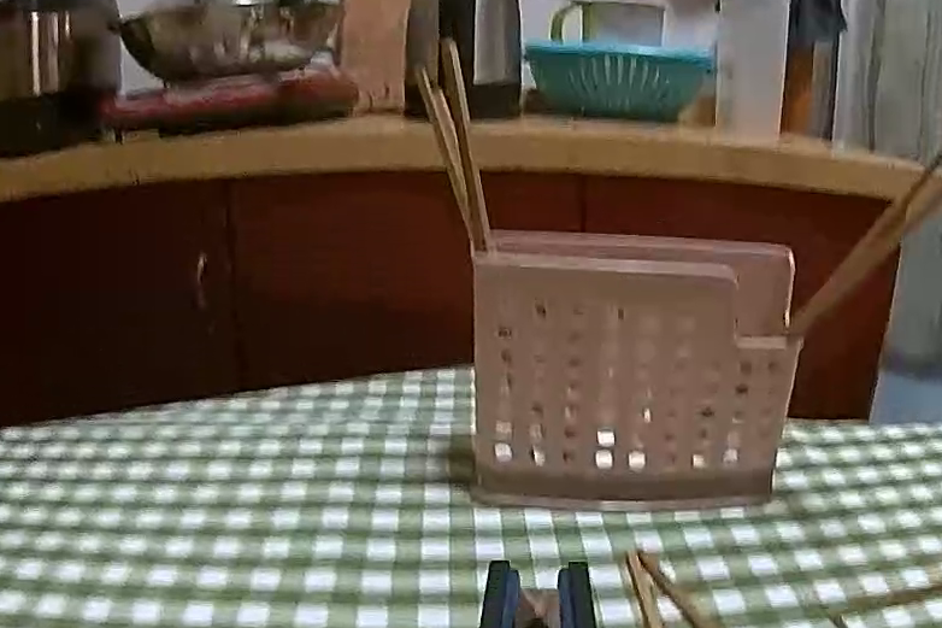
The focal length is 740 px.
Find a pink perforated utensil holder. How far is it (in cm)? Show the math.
Pixel: (630, 362)
Edge pixels: (476, 369), (794, 369)
Span in the image = 794 - 476 = 318 px
Real span: about 17.8 cm
Depth = focal length * real span / span in the image = 740 * 17.8 / 318 = 41.4 cm
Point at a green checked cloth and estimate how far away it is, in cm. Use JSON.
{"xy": [201, 585], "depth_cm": 34.4}
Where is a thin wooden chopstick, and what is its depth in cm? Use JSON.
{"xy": [917, 204], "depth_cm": 32.4}
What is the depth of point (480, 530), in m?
0.407
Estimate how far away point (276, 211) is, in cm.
71.1
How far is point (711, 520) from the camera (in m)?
0.420
